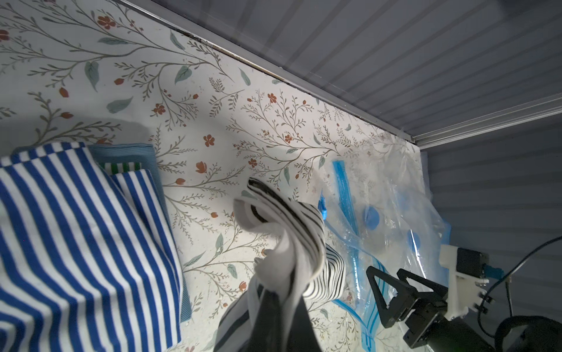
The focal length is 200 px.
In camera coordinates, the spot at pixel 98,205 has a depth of 0.156 m.
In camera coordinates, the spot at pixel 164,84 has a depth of 0.265 m.
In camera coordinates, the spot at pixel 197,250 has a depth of 0.258 m.
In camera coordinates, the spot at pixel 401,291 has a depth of 0.267 m.
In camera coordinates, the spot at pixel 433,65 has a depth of 0.399 m.
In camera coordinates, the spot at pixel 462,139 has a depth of 0.632 m.
